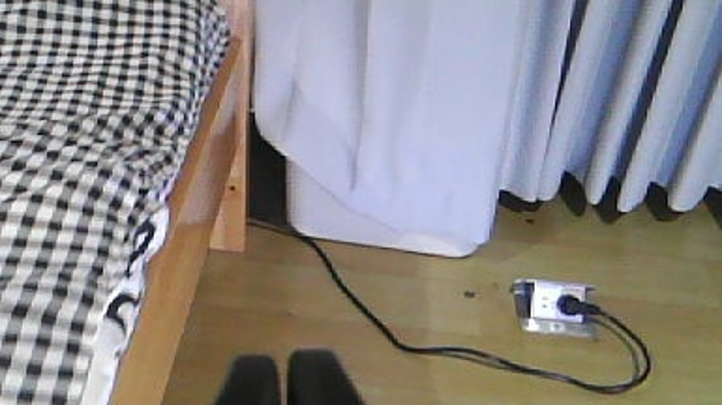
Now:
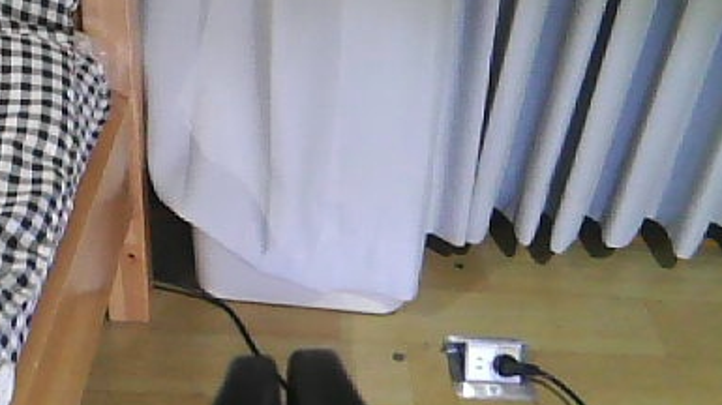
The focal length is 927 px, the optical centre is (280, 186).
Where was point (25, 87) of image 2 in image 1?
[166, 14]
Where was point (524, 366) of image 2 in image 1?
[586, 306]
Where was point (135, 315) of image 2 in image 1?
[232, 246]
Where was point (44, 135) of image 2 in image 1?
[181, 53]
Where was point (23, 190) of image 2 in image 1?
[166, 92]
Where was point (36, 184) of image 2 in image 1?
[176, 89]
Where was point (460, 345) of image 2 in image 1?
[528, 286]
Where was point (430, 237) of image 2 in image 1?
[503, 193]
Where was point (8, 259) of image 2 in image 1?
[156, 142]
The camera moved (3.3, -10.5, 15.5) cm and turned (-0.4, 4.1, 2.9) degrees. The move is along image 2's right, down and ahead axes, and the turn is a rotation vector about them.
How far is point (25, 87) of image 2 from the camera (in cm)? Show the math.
Match in image 1: (166, 14)
Lens distortion: small
With the camera's turn undone = (166, 14) rotated by (0.4, -4.1, -2.9) degrees = (89, 13)
Shift in y = 13 - 87 = -74 px
Pixels from centre = 13 - 186 = -173 px
Depth = (focal length · move down - pixels from centre · move ahead) / shift = (927 · (-10.5) - (-173) · 15.5) / (-74) = (-9733.5 - (-2681.5)) / (-74) = -7052 / (-74) = 95.3 cm
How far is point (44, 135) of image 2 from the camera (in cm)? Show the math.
Match in image 1: (181, 53)
Lens distortion: small
With the camera's turn undone = (181, 53) rotated by (0.4, -4.1, -2.9) degrees = (106, 52)
Shift in y = 52 - 135 = -83 px
Pixels from centre = 52 - 186 = -134 px
Depth = (focal length · move down - pixels from centre · move ahead) / shift = (927 · (-10.5) - (-134) · 15.5) / (-83) = (-9733.5 - (-2077)) / (-83) = -7656.5 / (-83) = 92.2 cm
